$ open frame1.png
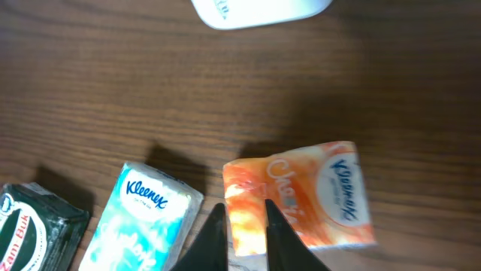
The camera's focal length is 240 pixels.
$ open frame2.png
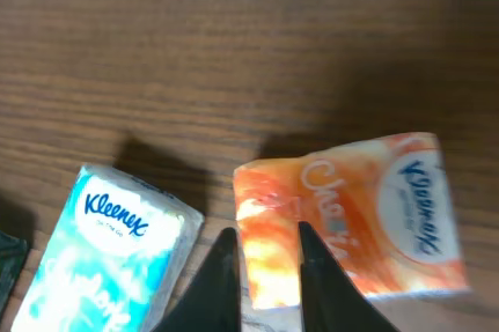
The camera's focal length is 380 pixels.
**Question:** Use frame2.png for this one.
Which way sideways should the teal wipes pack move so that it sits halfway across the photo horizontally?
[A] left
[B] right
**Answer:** [B] right

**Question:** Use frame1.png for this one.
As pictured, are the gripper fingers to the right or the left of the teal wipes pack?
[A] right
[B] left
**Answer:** [A] right

